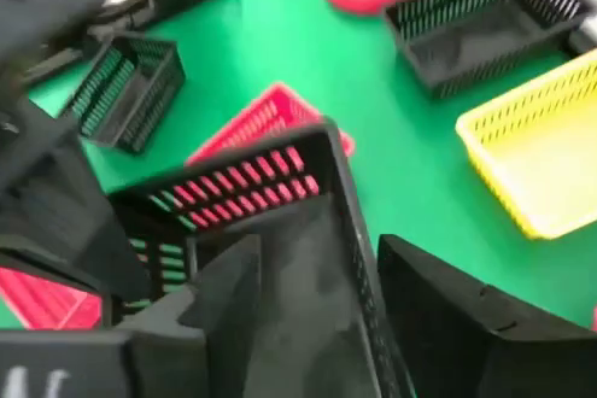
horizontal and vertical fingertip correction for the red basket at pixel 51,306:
24cm to the left, 20cm down
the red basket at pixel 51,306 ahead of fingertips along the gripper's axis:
23cm
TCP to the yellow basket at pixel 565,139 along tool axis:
23cm
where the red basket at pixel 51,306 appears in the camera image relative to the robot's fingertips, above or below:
below
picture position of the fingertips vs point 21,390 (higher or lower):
higher
